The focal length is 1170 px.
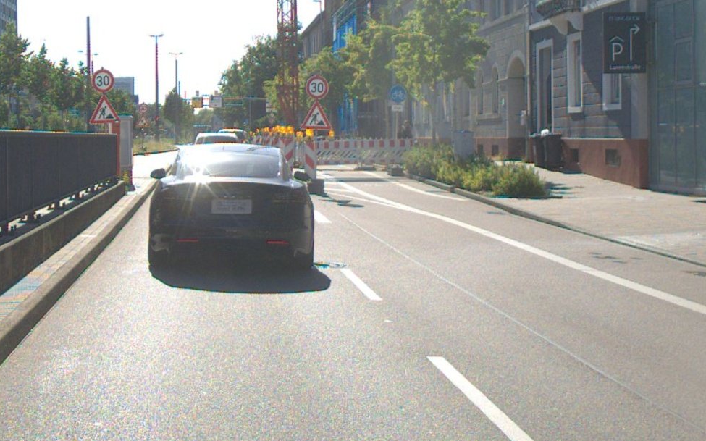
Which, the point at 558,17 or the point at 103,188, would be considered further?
the point at 558,17

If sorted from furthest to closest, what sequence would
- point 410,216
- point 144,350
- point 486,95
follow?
point 486,95 → point 410,216 → point 144,350

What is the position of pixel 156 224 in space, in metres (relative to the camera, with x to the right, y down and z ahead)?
(-3.46, 0.08, 20.34)

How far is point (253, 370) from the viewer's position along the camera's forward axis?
7.85 metres

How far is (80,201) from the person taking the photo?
17.5 m

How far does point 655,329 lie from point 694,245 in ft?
27.2

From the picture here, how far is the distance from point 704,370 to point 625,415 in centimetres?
178

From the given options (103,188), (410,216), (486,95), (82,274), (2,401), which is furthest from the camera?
(486,95)

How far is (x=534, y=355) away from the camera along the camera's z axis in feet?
29.4

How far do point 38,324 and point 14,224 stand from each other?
3992 millimetres

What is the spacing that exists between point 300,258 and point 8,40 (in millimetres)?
41692

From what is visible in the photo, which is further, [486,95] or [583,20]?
[486,95]

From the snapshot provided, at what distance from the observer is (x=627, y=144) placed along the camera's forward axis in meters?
32.6

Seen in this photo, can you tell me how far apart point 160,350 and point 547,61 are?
3392cm

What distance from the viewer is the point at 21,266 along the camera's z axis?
1092 cm

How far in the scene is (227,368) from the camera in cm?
795

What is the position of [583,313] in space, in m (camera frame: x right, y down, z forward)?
(2.10, 0.81, 11.10)

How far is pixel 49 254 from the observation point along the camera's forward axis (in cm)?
1285

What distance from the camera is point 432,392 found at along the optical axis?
24.4 feet

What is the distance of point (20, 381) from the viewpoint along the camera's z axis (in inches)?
284

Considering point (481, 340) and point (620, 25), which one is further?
point (620, 25)

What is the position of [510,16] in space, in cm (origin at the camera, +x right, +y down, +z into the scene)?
(587, -732, 4429)

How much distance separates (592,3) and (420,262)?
21435 mm
